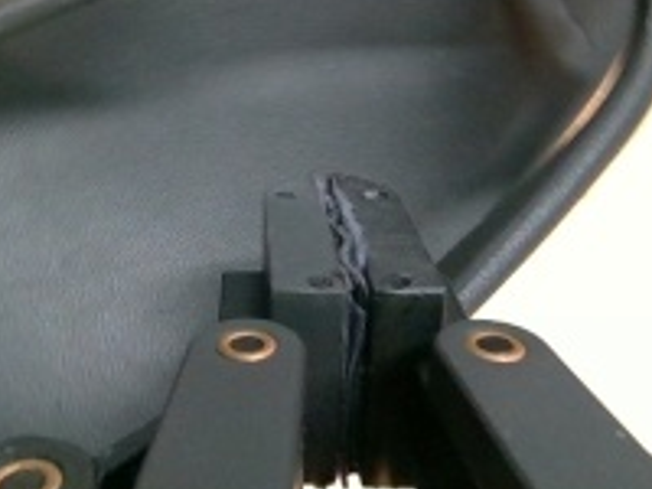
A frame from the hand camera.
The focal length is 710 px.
Estimate the camera's range to point (285, 376). I need it in cm. Just the number. -> 7.0
distance from camera to point (418, 57), in cm? Just the number. -> 18.1
Estimate the camera's range to point (347, 301). I need it in cm. Just the number. -> 8.4
